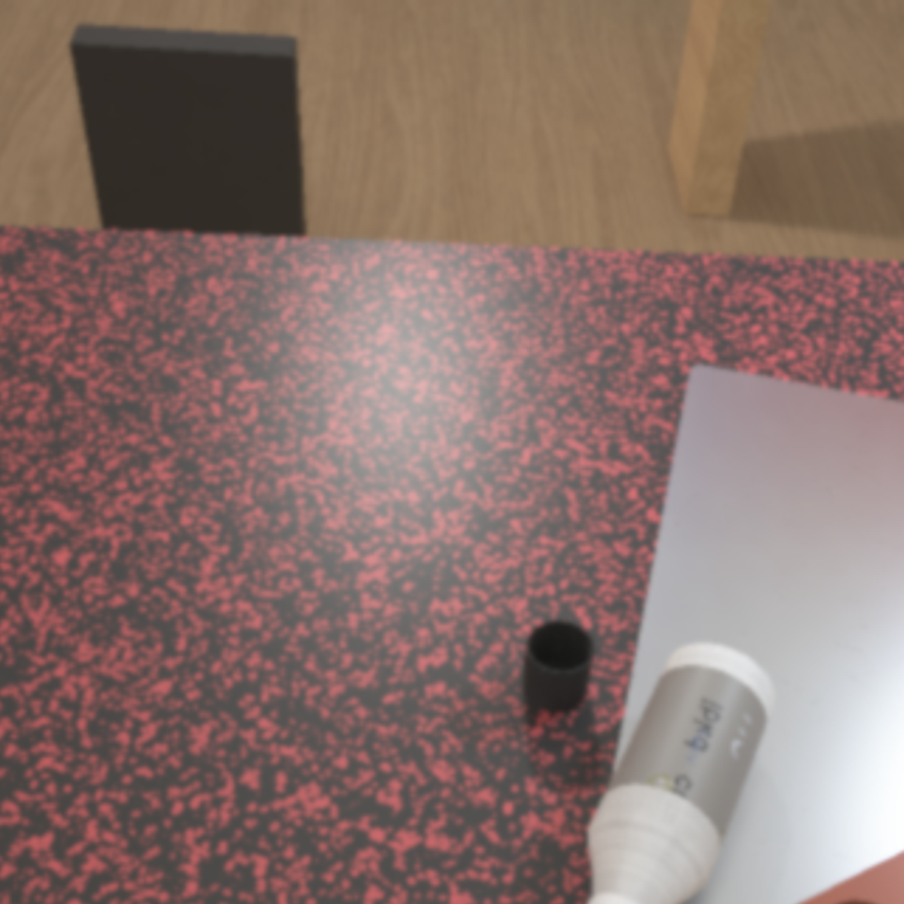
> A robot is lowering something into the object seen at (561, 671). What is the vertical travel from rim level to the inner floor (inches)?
1.2 inches
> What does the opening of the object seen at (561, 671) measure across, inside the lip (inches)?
1.3 inches
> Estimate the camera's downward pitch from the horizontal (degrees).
41 degrees
